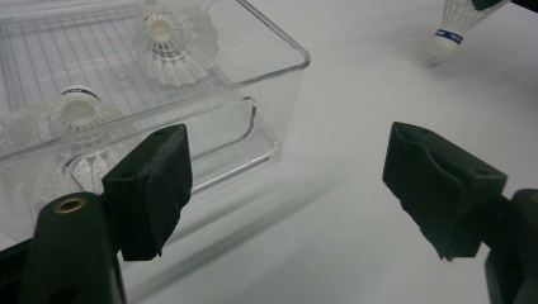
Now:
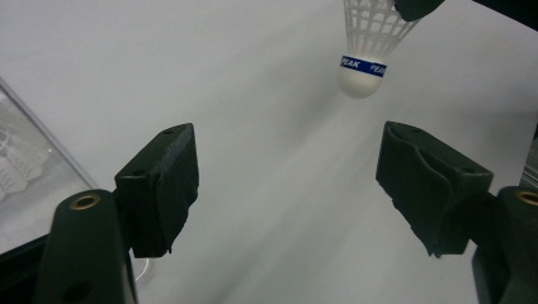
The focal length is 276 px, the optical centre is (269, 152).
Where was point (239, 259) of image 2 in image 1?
[346, 165]
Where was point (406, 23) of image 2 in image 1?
moved
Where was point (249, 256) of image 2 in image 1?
[354, 166]
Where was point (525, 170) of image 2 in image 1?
out of view
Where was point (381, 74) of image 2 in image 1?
moved
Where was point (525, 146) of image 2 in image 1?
out of view
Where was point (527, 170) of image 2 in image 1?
out of view
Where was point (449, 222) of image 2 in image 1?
on the gripper
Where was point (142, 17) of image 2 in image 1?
out of view
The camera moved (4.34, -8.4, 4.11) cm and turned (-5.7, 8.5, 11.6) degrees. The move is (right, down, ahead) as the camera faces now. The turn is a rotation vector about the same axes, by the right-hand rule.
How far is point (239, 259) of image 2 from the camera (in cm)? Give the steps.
Match in image 1: (346, 165)
Lens distortion: small
Without the rotation = (346, 165) rotated by (5.7, -8.5, -11.6) degrees = (302, 126)
Disparity in y = 126 − 259 = -133 px
Pixels from centre = 126 − 152 = -26 px
Depth = (focal length × move down − pixels from centre × move ahead) ÷ disparity = (276 × (-8.4) − (-26) × 4.11) ÷ (-133) = (-2318.4 − (-106.86)) ÷ (-133) = -2211.54 ÷ (-133) = 16.6 cm
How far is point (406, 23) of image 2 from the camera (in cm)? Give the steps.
Match in image 1: it moved, so can't triangulate
Depth ≈ 13.7 cm
